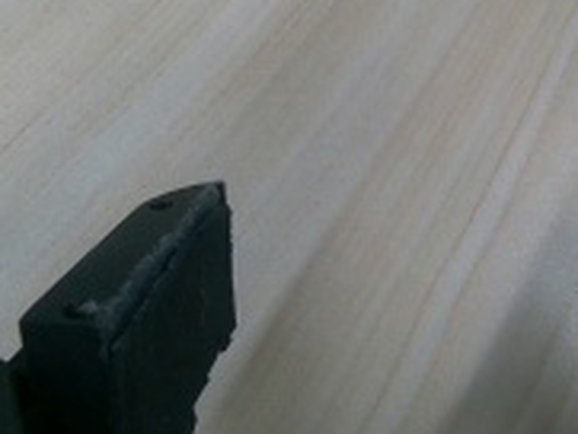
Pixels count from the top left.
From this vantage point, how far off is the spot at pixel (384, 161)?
13.5 cm, roughly.

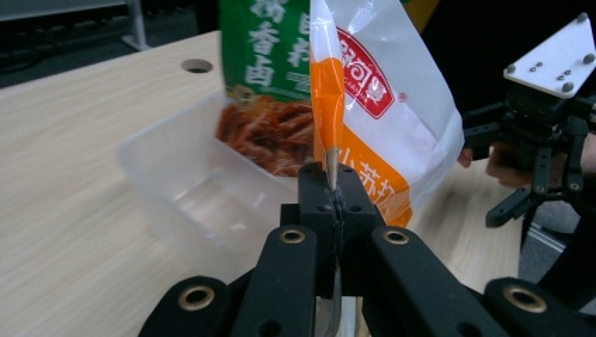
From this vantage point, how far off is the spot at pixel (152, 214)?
23.8 cm, roughly.

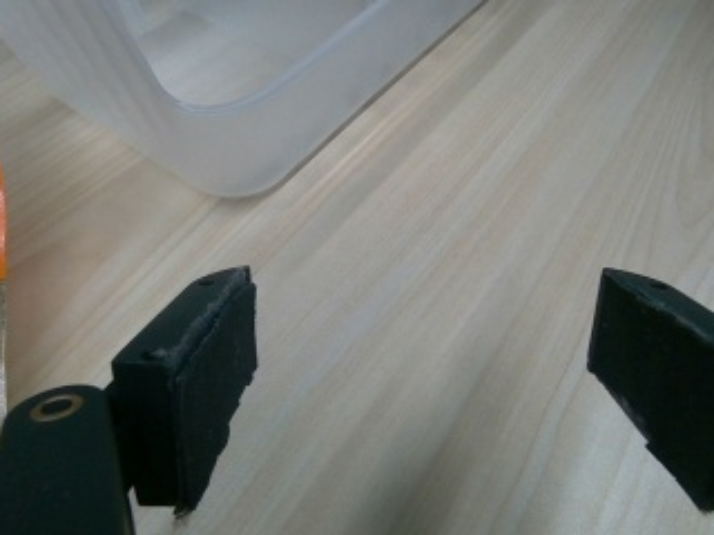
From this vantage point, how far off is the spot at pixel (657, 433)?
7.8 cm, roughly.

